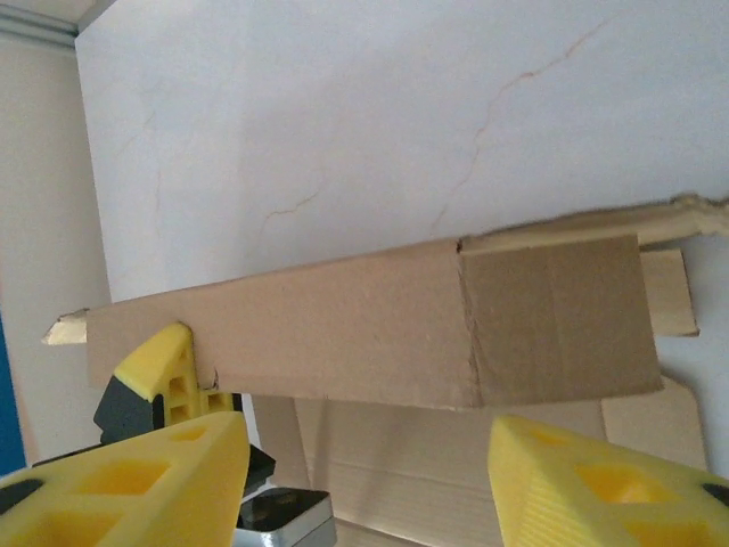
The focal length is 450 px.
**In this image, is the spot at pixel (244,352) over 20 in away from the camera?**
nope

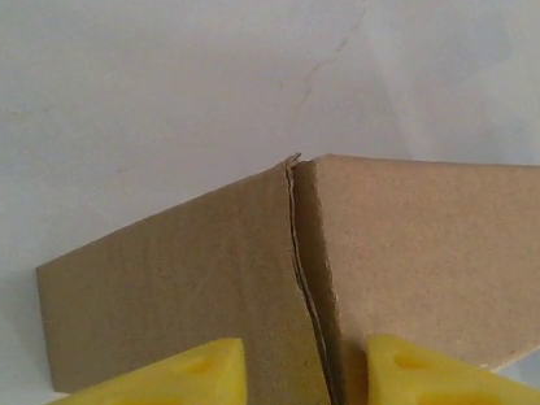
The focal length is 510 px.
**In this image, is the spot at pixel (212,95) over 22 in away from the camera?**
nope

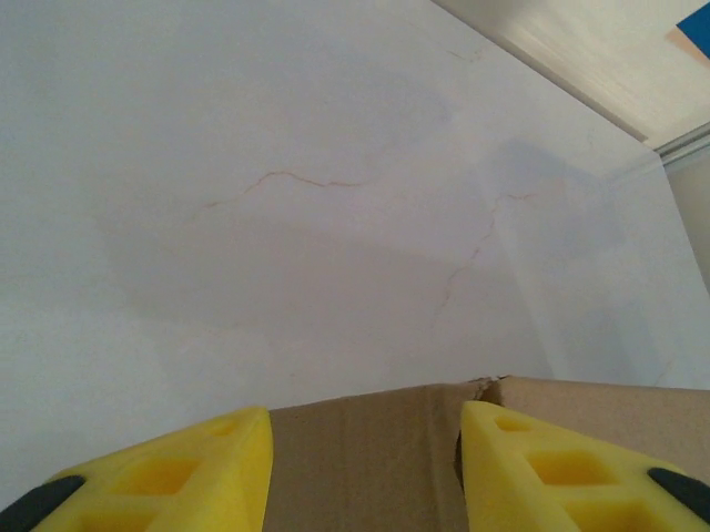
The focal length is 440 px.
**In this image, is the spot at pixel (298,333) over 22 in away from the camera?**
nope

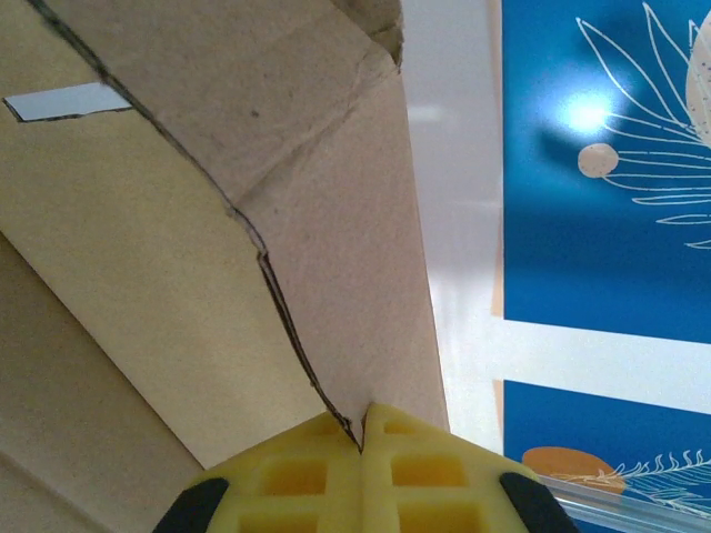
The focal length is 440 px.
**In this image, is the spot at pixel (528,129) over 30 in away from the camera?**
nope

